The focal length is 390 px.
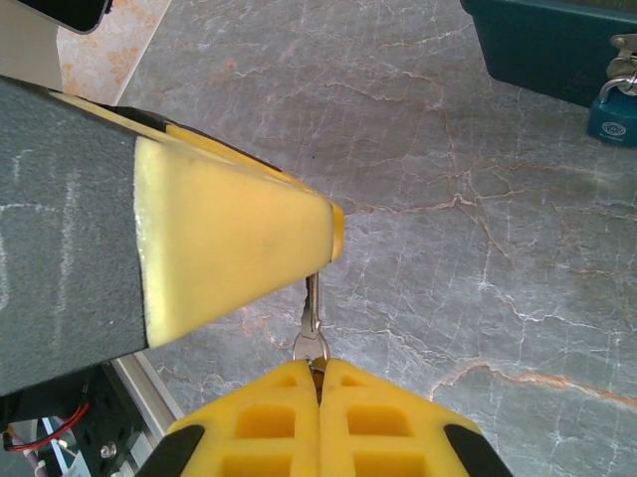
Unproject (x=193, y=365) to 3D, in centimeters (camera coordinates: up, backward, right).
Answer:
(-10.5, -31.4, -10.5)

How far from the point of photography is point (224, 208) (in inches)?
2.62

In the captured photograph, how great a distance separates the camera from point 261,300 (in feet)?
0.960

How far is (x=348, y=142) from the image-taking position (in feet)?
0.933

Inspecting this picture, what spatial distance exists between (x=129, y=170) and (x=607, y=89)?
0.661 feet

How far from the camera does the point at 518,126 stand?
0.223 metres

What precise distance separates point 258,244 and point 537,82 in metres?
0.210

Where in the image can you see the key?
[312, 318]

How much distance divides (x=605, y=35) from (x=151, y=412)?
38.2 cm

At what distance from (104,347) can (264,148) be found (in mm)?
285

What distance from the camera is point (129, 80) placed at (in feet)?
1.603

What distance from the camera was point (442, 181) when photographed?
9.44 inches

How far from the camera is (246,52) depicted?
373 mm

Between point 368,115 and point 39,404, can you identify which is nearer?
point 368,115

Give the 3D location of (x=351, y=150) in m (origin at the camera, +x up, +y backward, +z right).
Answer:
(0.061, -0.281, 0.021)

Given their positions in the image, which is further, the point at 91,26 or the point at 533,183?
the point at 533,183

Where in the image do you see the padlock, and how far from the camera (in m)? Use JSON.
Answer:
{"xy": [613, 114], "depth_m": 0.178}

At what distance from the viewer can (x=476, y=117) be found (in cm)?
23.8

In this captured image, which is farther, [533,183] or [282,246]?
[533,183]
